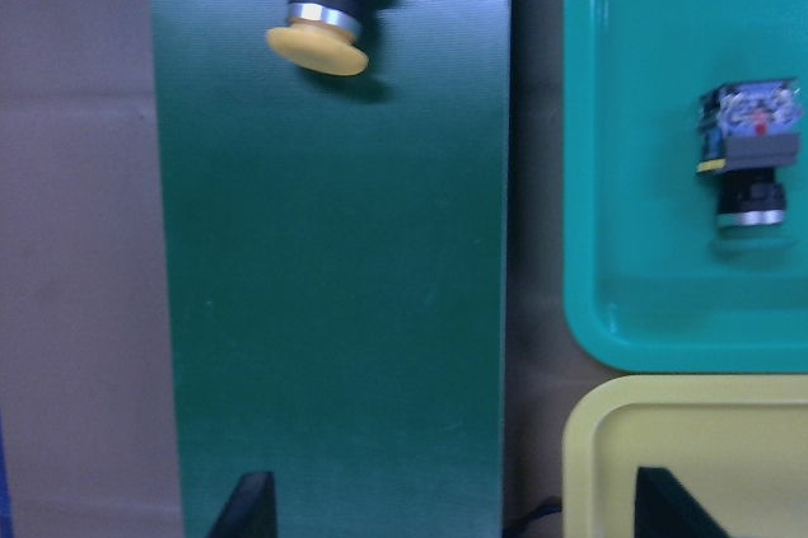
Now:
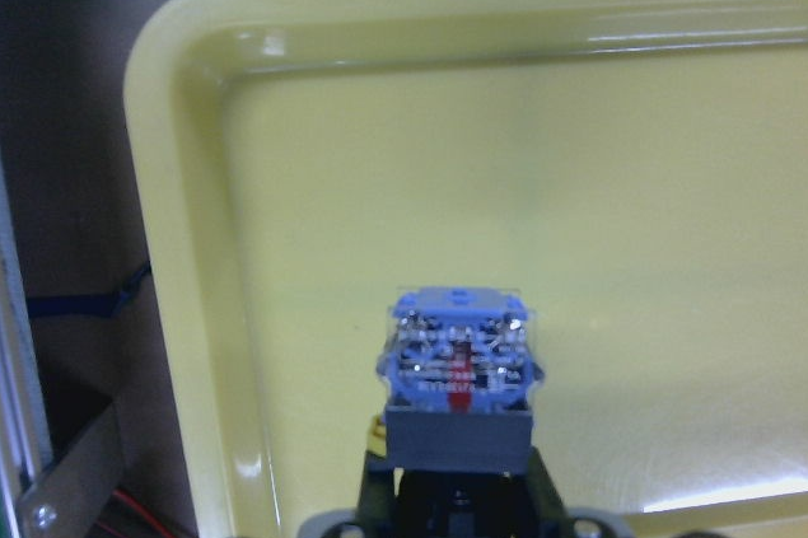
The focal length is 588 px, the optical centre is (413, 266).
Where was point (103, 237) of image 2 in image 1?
[505, 494]
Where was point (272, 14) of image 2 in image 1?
[664, 396]
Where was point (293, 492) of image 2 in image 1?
out of view
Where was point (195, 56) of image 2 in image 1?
[606, 413]
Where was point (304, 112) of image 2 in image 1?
[654, 430]
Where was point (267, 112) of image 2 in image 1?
[629, 428]
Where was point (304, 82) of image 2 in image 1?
[657, 411]
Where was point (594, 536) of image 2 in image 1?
on the gripper
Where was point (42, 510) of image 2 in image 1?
out of view
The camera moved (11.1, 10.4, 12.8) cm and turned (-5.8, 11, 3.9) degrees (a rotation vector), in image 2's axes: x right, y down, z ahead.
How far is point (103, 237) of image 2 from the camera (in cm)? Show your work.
In image 1: (505, 494)
Lens distortion: small
Without the rotation = (505, 494) rotated by (5.8, -11, -3.9) degrees = (403, 423)
Shift in x = 403 − 103 = 300 px
Pixels from centre = 403 − 413 = -10 px
Depth = (focal length × move right − pixels from centre × move ahead) ÷ shift = (588 × 11.1 − (-10) × 12.8) ÷ 300 = (6526.8 − (-128)) ÷ 300 = 6654.8 ÷ 300 = 22.2 cm
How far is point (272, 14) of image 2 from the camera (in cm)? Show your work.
In image 1: (664, 396)
Lens distortion: small
Without the rotation = (664, 396) rotated by (5.8, -11, -3.9) degrees = (542, 316)
Shift in y = 316 − 14 = 302 px
Pixels from centre = 316 − 266 = 50 px
Depth = (focal length × move down − pixels from centre × move ahead) ÷ shift = (588 × 10.4 − 50 × 12.8) ÷ 302 = (6115.2 − 640) ÷ 302 = 5475.2 ÷ 302 = 18.1 cm
